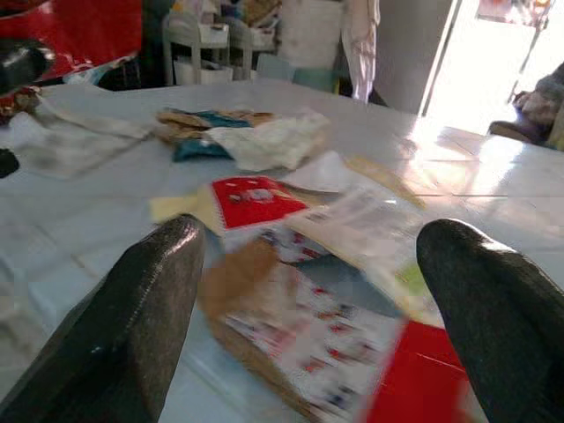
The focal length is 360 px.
The scene depth at the printed sheets at (352, 229) is 272 mm.
Between the red packet at (251, 196) and the point at (161, 394), the one that lies farther from the camera is the red packet at (251, 196).
Measured from the camera, the point at (5, 248) is 244 mm away.
